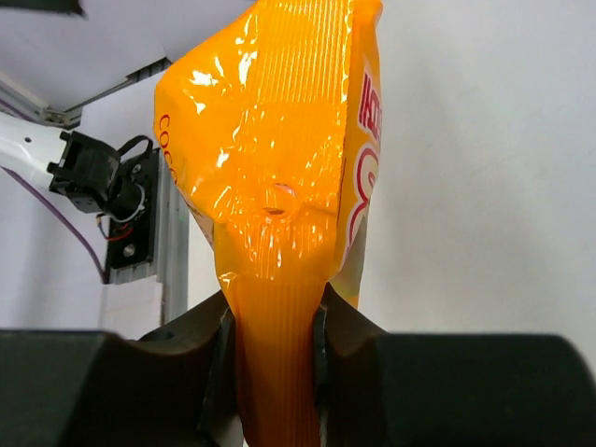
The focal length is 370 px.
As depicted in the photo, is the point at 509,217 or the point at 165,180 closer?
the point at 509,217

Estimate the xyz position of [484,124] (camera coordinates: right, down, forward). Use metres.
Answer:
(0.222, -0.118, 0.434)

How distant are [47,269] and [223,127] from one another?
660mm

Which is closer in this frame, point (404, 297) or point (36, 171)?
point (404, 297)

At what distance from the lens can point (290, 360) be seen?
0.09 meters

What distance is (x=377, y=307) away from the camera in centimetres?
39.2

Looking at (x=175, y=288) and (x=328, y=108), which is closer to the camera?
(x=328, y=108)

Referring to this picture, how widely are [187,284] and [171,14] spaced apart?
48.3cm

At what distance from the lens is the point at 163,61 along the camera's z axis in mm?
725

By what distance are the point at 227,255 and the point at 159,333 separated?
0.095ft

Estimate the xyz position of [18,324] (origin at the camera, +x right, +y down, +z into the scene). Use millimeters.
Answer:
(-455, 164, 587)

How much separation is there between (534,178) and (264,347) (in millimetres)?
402

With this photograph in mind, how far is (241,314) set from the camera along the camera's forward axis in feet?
0.30

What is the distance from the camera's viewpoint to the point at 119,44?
0.68 metres

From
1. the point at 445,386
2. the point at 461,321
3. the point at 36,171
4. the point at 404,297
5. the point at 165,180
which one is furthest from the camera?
the point at 165,180

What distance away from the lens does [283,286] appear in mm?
94

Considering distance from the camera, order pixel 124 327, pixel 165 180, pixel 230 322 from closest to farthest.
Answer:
1. pixel 230 322
2. pixel 124 327
3. pixel 165 180

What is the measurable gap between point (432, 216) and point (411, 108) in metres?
0.16

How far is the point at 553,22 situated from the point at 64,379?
0.61m

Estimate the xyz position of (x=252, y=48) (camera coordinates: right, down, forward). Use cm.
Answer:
(-1.3, -5.2, 10.8)

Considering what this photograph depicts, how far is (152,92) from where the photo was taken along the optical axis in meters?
0.70

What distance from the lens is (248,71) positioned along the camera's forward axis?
107mm

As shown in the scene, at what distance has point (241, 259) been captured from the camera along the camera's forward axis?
96 millimetres
